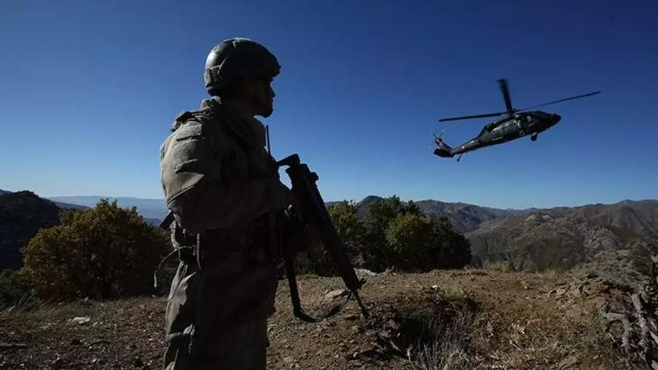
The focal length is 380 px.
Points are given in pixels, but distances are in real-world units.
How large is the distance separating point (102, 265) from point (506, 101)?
23314mm

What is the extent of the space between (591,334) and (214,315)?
4.71 metres

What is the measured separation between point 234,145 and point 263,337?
109cm

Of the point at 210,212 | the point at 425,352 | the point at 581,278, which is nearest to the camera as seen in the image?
the point at 210,212

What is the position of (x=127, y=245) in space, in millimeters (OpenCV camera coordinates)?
(-11903, 3605, 22578)

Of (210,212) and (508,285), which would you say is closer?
(210,212)

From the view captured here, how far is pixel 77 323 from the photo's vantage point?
6461 mm

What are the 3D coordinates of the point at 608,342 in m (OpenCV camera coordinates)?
(3.14, 1.77, 4.29)

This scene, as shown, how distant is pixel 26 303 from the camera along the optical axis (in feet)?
23.8

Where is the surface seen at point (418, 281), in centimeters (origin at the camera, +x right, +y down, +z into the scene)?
(211, 227, 904)

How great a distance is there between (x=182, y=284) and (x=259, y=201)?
63 cm

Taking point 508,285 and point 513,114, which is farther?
point 513,114

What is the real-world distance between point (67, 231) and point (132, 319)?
18826 millimetres

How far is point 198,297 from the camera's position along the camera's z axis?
6.20ft

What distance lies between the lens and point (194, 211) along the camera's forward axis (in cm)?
165

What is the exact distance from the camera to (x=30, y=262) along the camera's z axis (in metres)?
21.2

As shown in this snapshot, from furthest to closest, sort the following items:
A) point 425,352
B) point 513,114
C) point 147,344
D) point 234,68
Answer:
point 513,114, point 147,344, point 425,352, point 234,68

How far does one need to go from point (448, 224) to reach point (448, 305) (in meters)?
31.9

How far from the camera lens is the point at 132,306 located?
811 centimetres

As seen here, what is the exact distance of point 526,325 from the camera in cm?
579

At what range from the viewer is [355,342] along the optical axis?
5277 millimetres

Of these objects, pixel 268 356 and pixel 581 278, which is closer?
pixel 268 356

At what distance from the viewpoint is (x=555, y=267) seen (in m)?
12.2
